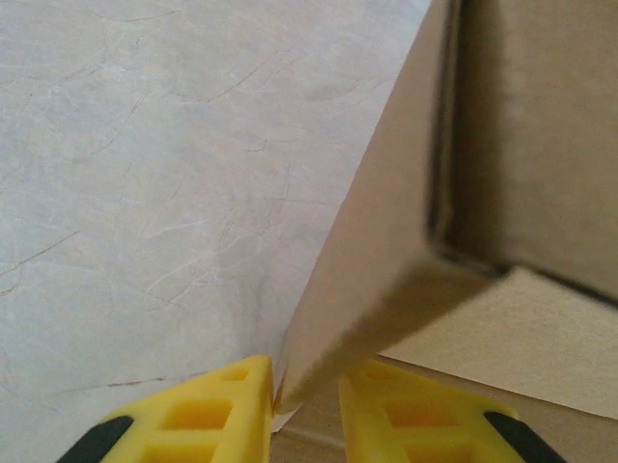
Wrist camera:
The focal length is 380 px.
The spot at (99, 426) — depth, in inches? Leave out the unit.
2.4

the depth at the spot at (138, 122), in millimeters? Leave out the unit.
181

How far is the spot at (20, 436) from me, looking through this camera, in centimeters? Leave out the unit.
11.2

